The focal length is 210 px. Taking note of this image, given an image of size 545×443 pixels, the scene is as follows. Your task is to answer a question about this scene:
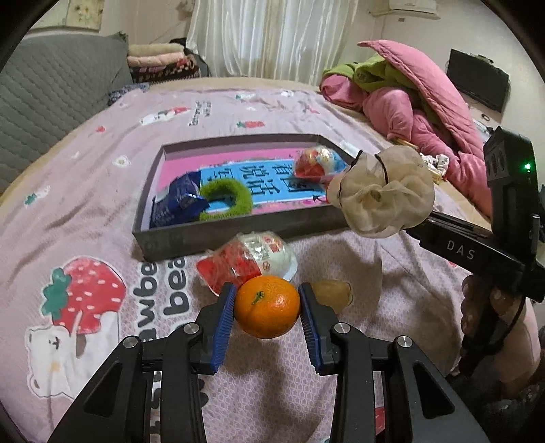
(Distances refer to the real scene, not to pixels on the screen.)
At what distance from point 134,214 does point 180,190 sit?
94 millimetres

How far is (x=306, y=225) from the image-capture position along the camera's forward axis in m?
0.212

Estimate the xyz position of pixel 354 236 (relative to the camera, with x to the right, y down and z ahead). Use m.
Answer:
(0.097, 0.003, 0.225)

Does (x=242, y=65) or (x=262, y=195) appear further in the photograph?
(x=242, y=65)

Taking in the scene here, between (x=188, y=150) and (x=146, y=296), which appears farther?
(x=188, y=150)

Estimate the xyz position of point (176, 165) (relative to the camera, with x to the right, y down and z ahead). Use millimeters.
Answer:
(-152, -112, 309)

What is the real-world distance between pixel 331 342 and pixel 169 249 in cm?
15.9

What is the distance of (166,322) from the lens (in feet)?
0.461

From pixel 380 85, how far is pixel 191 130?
79.4 cm

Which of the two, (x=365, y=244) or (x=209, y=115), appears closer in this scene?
(x=365, y=244)

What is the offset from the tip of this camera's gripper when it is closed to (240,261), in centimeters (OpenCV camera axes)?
(-1.9, -1.6, 0.9)

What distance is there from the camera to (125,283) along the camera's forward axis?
0.152 meters

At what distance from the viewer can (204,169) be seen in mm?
303

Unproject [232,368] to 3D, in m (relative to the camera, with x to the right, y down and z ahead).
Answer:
(-0.026, 0.095, 0.126)

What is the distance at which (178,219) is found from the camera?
183 millimetres

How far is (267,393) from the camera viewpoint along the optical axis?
0.114 m

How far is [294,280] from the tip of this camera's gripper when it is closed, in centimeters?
5.8

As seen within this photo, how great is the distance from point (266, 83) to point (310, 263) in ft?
4.238

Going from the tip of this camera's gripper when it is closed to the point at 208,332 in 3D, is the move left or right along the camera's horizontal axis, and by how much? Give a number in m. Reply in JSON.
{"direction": "left", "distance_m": 0.024}

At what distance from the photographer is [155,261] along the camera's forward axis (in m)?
0.179

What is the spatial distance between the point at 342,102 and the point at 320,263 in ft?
3.112

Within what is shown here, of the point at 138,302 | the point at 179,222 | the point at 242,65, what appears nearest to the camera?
the point at 138,302

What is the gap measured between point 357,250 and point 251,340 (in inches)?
5.62

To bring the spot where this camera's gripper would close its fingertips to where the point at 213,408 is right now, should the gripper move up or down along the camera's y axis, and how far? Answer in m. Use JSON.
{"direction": "down", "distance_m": 0.084}

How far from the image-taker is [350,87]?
786mm

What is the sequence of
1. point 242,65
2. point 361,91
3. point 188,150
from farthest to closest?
point 242,65 > point 361,91 > point 188,150

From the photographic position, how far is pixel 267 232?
0.163 meters
